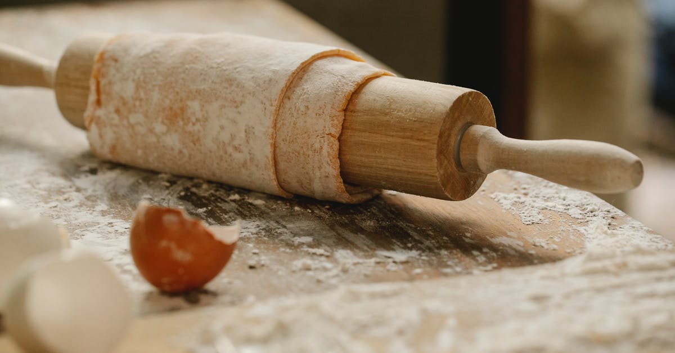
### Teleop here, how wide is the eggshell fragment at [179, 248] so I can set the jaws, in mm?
46

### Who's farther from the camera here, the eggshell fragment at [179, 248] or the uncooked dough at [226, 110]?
uncooked dough

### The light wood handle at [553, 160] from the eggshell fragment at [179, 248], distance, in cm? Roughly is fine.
19

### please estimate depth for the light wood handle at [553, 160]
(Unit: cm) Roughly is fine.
57

